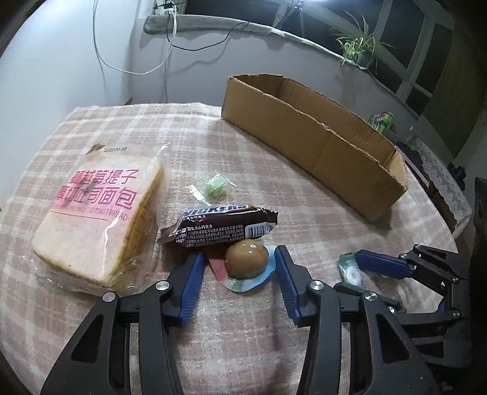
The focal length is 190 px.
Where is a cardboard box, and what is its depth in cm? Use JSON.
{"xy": [345, 154], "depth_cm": 16.2}
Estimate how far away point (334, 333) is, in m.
0.05
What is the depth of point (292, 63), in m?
0.54
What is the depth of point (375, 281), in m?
0.13
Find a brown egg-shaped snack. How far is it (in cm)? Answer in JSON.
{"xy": [246, 258], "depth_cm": 11.0}
